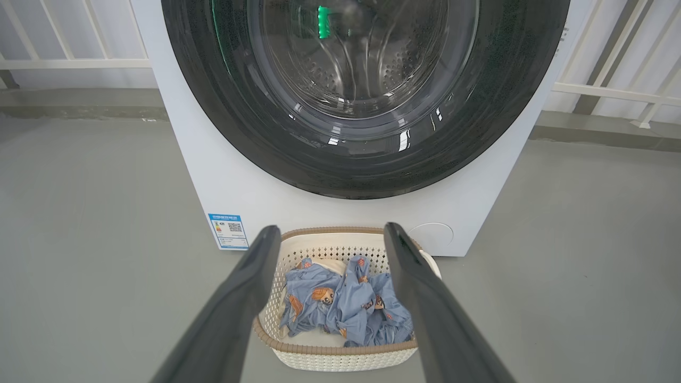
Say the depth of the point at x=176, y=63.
35.9 cm.

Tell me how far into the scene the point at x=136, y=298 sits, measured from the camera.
52.4 cm.

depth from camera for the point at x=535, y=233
72.4 cm.

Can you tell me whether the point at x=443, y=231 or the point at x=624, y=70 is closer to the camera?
The point at x=443, y=231.

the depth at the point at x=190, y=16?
30.6 cm.

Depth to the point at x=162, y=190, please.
78.9 cm.

